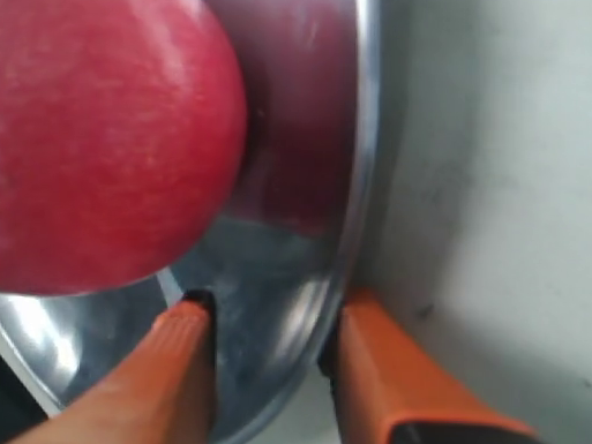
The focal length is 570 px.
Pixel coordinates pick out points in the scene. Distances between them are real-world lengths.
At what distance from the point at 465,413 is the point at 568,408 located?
37 mm

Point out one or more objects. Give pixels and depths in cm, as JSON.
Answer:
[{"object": "apple", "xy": [62, 100], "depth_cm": 9.6}]

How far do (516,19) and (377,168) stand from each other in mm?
38

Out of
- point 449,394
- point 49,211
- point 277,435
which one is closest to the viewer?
point 449,394

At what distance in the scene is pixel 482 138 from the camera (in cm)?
10.0

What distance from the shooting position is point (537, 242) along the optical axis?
9.9cm

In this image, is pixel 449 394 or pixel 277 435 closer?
pixel 449 394

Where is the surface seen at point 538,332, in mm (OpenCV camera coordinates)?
(42, 19, 103)

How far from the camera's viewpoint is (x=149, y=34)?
0.338 ft

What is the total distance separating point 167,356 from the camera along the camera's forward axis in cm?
8.8

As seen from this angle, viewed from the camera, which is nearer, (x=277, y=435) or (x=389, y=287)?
(x=389, y=287)

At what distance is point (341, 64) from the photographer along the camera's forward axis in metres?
0.11

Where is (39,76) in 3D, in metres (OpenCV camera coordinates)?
(-0.043, -0.025, 0.094)

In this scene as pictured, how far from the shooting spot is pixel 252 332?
150 millimetres

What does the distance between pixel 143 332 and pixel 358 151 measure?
118 millimetres

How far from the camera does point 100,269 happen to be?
114 millimetres

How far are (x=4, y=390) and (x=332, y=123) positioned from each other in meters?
0.30

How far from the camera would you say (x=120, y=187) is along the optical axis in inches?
4.12
